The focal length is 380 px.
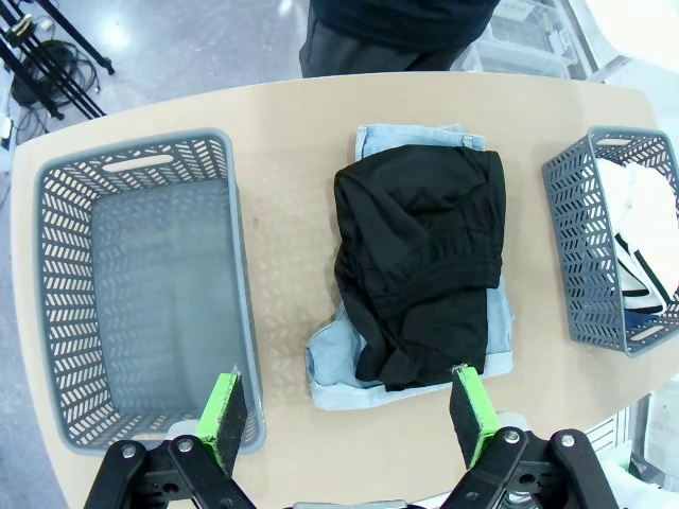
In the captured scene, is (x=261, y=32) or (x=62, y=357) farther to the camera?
(x=261, y=32)

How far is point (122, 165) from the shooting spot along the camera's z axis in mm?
439

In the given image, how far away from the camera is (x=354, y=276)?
1.371ft

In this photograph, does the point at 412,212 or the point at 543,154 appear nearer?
the point at 412,212

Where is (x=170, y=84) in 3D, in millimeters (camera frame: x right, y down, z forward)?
(-676, -693, 1339)

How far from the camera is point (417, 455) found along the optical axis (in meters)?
0.453

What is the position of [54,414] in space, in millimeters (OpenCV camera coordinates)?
(-286, 160, 287)

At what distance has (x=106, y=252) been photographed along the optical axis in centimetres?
42.6

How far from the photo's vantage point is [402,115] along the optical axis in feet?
1.627

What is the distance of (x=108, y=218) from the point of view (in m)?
0.429

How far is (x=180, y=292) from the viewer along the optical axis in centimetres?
43.3

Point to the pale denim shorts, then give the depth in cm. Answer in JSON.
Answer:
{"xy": [334, 375], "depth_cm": 40.8}

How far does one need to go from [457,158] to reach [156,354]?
1.406 ft

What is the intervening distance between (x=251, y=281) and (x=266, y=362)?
0.099 metres

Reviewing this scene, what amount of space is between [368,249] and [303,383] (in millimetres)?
183

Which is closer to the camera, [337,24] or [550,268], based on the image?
[550,268]

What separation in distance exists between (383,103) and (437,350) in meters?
0.331

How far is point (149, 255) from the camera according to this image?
17.01 inches
